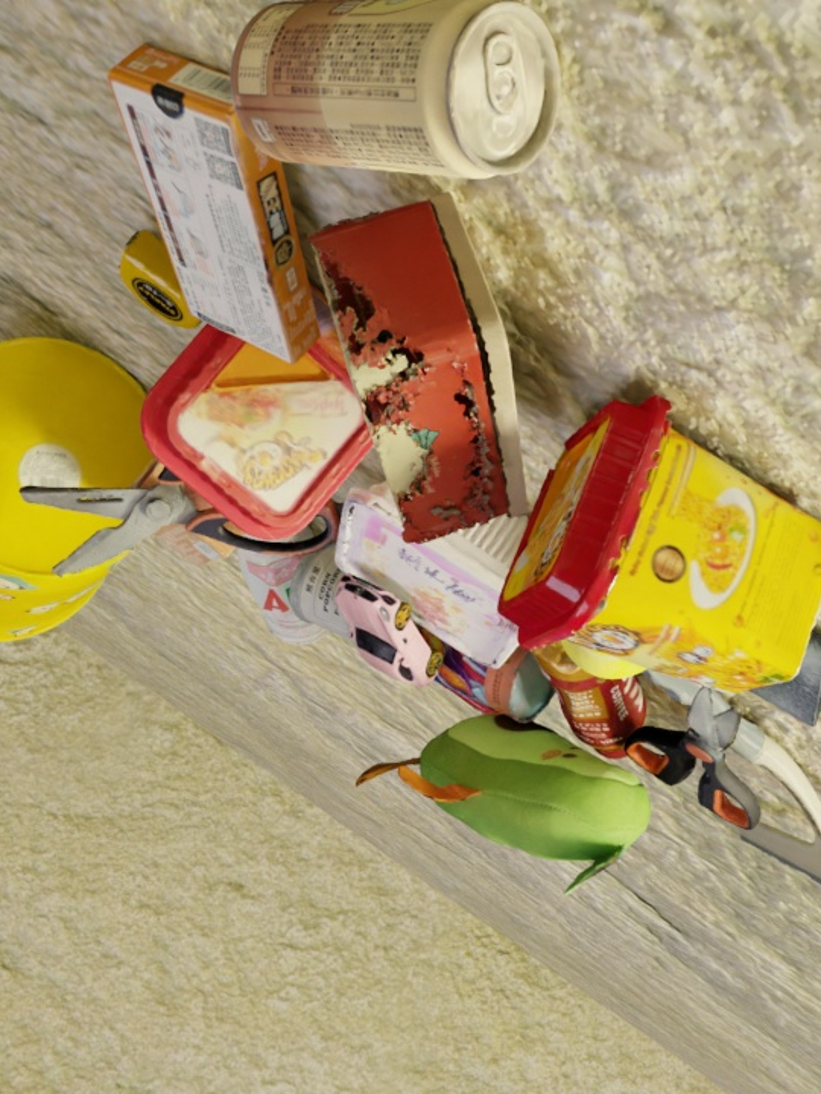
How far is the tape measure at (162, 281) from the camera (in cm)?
81.2
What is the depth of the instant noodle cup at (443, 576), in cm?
89.3
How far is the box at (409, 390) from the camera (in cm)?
63.4
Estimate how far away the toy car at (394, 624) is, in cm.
96.0
